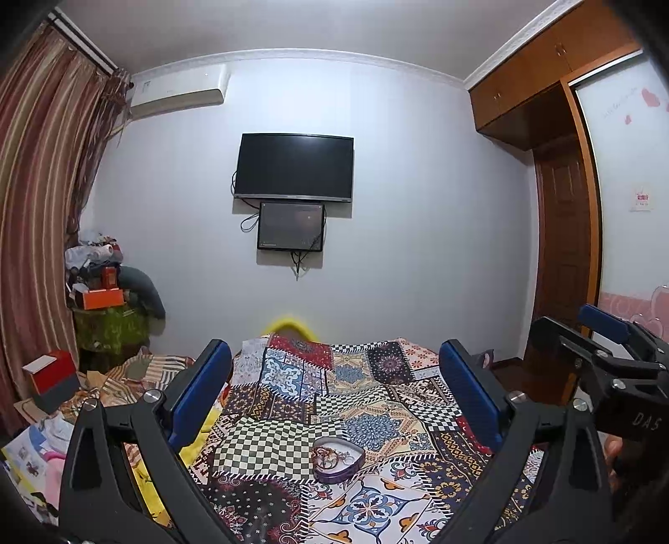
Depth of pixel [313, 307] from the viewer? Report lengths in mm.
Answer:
1638 millimeters
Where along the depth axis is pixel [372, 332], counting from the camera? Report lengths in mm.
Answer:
1702 millimeters
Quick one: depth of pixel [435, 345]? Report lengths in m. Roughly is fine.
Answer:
1.78 meters
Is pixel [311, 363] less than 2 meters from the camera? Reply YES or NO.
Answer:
YES
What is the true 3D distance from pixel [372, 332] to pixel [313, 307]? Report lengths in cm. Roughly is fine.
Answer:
44 centimeters
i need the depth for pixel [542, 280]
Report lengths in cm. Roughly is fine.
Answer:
168 centimeters
